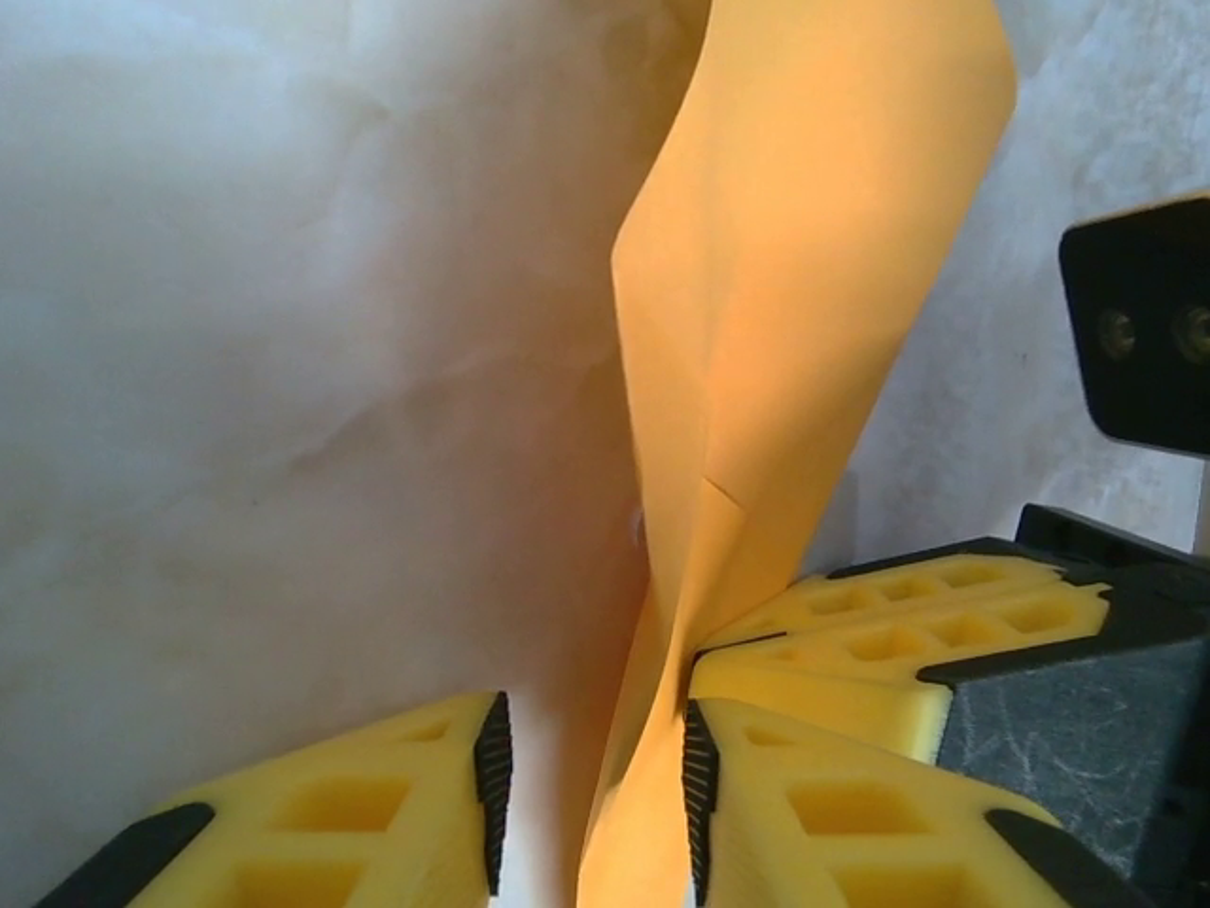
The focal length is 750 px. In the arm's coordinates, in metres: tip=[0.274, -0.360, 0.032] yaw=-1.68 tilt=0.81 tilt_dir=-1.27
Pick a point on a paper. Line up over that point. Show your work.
Paper: at (813, 322)
Going straight down, the gripper lands at: (526, 692)
Gap right in the picture ≈ 0.058 m
Gap up in the picture ≈ 0.053 m
Picture right, in the arm's axes = (cos(yaw), sin(yaw)) = (cos(-1.68), sin(-1.68)) = (-0.109, -0.994)
Picture up, in the arm's axes = (-sin(yaw), cos(yaw)) = (0.994, -0.109)
Move = gap right · picture right + gap up · picture up = 0.058 · (-0.109, -0.994) + 0.053 · (0.994, -0.109) = (0.046, -0.063) m
Goal = tip + move = (0.274, -0.360) + (0.046, -0.063) = (0.320, -0.423) m
Distance to move = √(0.046² + (-0.063)²) = 0.078 m
Lined up to begin with (within 0.02 m)? 0.078 ≥ 0.02, so no
